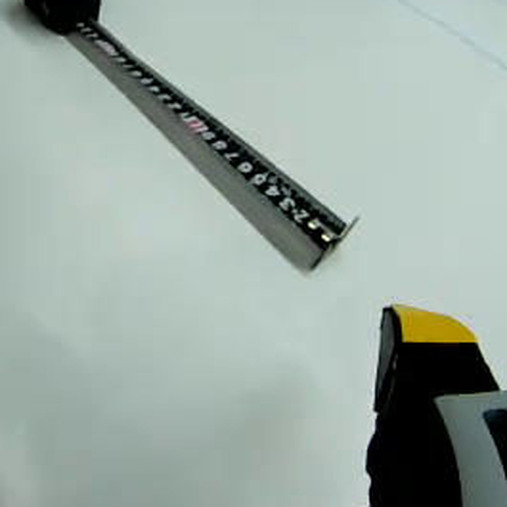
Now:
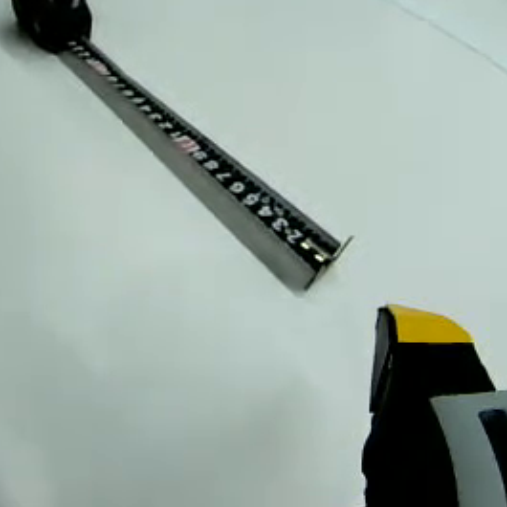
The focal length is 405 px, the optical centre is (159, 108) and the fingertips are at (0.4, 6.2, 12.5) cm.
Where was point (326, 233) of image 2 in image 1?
[332, 214]
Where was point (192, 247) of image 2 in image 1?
[200, 225]
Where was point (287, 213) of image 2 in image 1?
[295, 193]
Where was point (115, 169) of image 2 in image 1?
[123, 147]
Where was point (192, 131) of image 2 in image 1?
[200, 111]
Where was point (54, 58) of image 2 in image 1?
[62, 39]
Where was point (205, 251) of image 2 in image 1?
[210, 232]
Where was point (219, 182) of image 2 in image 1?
[227, 162]
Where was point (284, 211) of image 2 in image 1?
[291, 191]
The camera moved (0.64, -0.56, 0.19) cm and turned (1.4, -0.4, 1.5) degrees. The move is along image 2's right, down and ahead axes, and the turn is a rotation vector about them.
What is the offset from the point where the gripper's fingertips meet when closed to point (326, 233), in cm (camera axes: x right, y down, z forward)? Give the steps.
In image 1: (332, 214)
Lens distortion: too large to triangulate
Depth ≈ 17.2 cm
Right of the camera ≈ 7.8 cm
Down from the camera ≈ 5.8 cm
From the fingertips = (right, down, depth) - fingertips = (7.8, 5.8, 17.2) - (0.4, 6.2, 12.5) = (7.4, -0.4, 4.7) cm
Between the fingers? no
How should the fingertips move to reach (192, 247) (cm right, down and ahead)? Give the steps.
In image 1: (200, 225)
Lens distortion: small
With the camera's turn undone = (200, 225) rotated by (-1.4, 0.4, -1.5) degrees = (206, 235)
Disparity in x = 206 - 192 = 14 px
Pixels from centre = 206 - 159 = 47 px
Depth = (focal length · move right - pixels from centre · move ahead) / disparity = (405 · 0.64 - 47 · 0.19) / 14 = (259.2 - 8.93) / 14 = 250.27 / 14 = 17.9 cm
Right of the camera ≈ 1.5 cm
Down from the camera ≈ 6.4 cm
From the fingertips = (right, down, depth) - fingertips = (1.5, 6.4, 17.9) - (0.4, 6.2, 12.5) = (1.1, 0.2, 5.4) cm
Between the fingers? no
